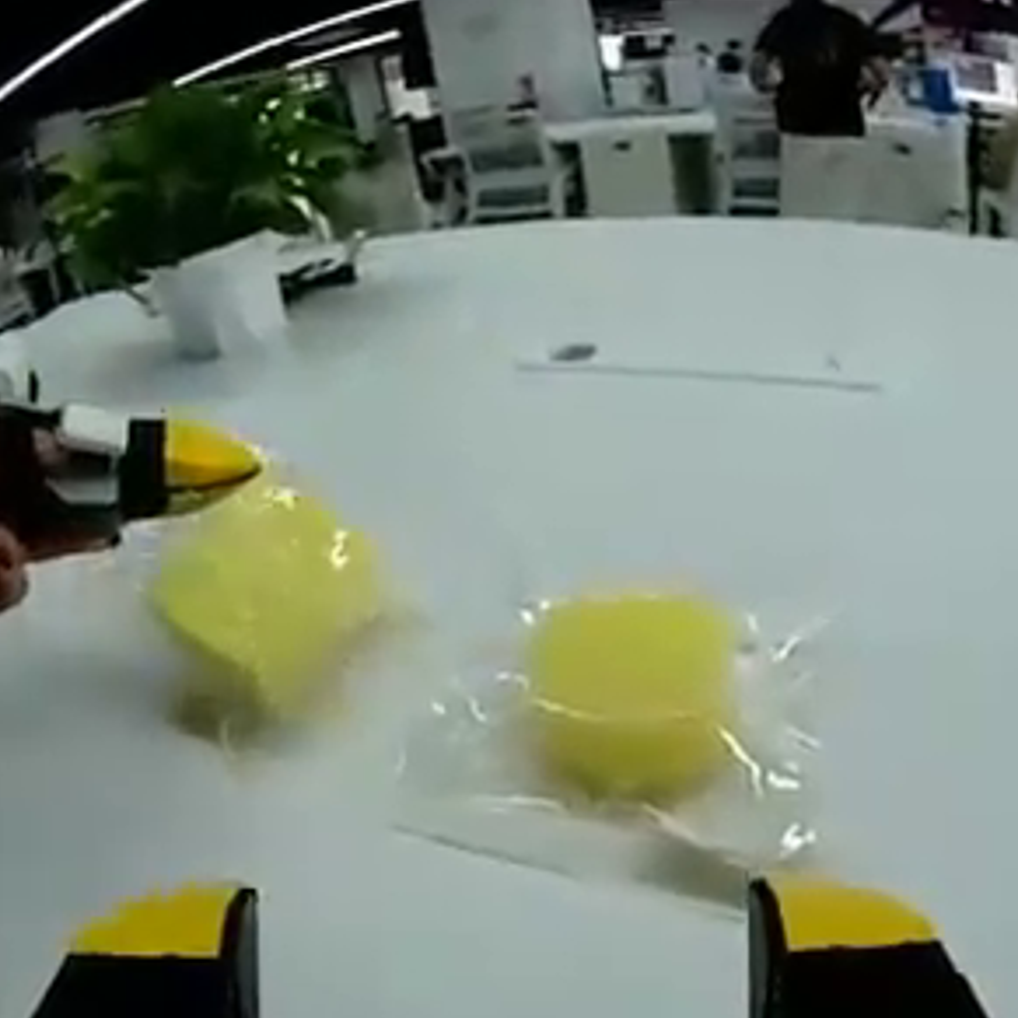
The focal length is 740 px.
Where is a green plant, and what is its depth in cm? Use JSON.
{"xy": [204, 169], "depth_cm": 66.2}
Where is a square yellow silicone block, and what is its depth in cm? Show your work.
Position in the image: (631, 676)
Endpoints: (533, 697), (736, 697)
Apparent size = 736 − 533 = 203 px
Physical size ≈ 7.0 cm
Distance from the camera = focal length × physical size ÷ apparent size = 740 × 7.0 ÷ 203 = 25.5 cm
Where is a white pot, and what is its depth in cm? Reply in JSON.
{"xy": [222, 299], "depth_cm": 76.1}
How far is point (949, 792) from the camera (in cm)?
22.3
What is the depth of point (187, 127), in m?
0.640
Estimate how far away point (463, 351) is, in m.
0.659
